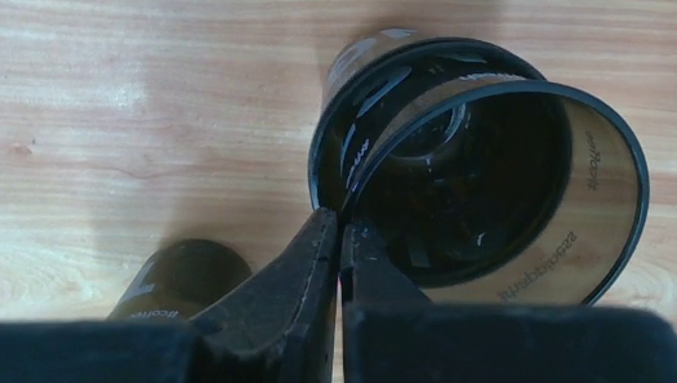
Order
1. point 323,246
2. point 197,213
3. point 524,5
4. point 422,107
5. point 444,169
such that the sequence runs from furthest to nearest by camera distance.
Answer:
1. point 197,213
2. point 524,5
3. point 444,169
4. point 422,107
5. point 323,246

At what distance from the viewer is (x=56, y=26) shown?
0.256 meters

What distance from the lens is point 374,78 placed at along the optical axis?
176 millimetres

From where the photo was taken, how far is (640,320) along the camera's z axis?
0.035m

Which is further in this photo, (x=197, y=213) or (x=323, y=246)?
(x=197, y=213)

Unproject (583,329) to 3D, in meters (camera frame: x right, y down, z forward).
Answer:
(0.015, 0.008, 0.034)

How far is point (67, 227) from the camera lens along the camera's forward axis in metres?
0.314

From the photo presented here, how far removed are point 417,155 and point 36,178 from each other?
205 millimetres

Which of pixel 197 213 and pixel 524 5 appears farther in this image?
pixel 197 213

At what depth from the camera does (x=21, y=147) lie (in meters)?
0.288

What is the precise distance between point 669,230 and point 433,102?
251mm

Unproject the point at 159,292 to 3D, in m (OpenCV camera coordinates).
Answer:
(-0.084, 0.047, 0.266)

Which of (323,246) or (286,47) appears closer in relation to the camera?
(323,246)

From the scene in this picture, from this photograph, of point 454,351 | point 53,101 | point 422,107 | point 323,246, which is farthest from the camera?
point 53,101

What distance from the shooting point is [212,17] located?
254 mm

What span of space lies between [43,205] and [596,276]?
277 mm

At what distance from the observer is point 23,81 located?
270 mm

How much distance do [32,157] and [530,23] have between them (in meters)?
0.260

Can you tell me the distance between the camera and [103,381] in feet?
0.110

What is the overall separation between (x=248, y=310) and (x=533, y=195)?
13.2 centimetres

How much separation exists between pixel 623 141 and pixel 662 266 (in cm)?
21.9

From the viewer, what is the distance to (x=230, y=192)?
0.995 ft

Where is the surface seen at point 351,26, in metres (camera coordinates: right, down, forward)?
(0.006, -0.078, 0.256)
